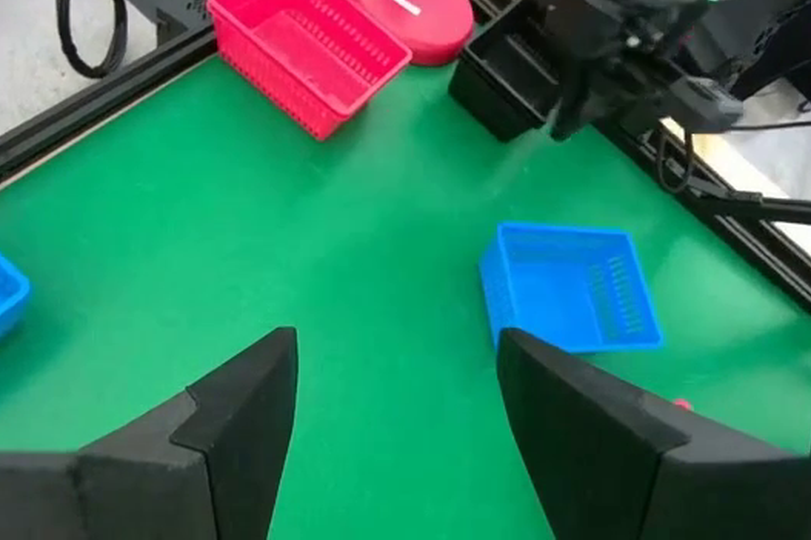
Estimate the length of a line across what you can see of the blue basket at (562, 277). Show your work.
Real span ≈ 15.2 cm
Opposite edges: (483, 287), (647, 287)
Span in the image = 647 − 483 = 164 px
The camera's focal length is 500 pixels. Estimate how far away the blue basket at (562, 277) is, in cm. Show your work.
Distance from the camera = focal length × real span / span in the image = 500 × 15.2 / 164 = 46.3 cm
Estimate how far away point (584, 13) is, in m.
0.318
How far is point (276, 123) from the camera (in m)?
0.455
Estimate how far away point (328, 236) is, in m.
0.430
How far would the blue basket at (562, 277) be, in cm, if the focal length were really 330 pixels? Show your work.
Distance from the camera = focal length × real span / span in the image = 330 × 15.2 / 164 = 30.6 cm
